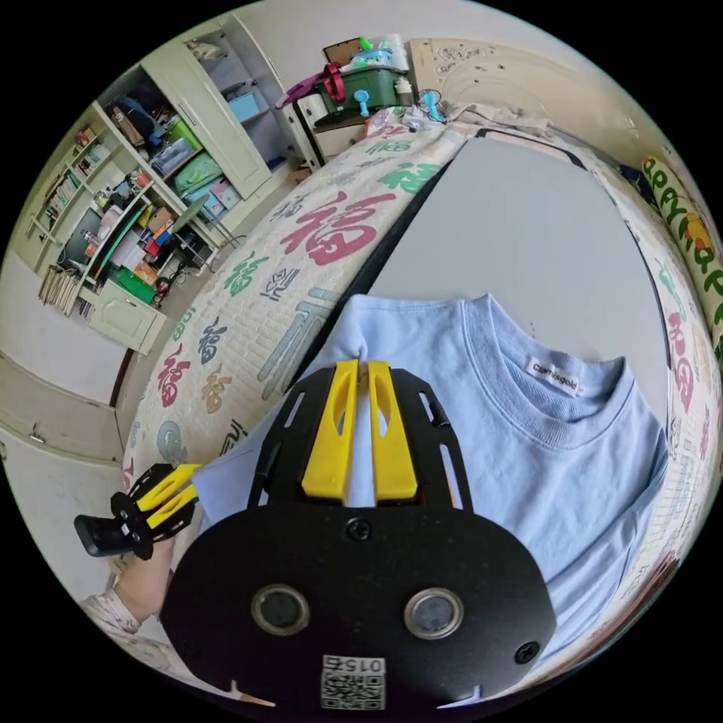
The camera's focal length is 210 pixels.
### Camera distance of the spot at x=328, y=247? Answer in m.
Estimated at 0.343 m.

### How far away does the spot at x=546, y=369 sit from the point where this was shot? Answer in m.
I'd estimate 0.164 m.

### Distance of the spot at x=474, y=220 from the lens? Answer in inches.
Its depth is about 10.4 in.

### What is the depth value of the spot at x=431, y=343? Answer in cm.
21.0 cm, roughly.

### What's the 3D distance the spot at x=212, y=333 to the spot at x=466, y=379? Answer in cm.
My estimate is 43.6 cm.

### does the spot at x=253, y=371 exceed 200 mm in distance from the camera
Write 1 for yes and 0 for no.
1

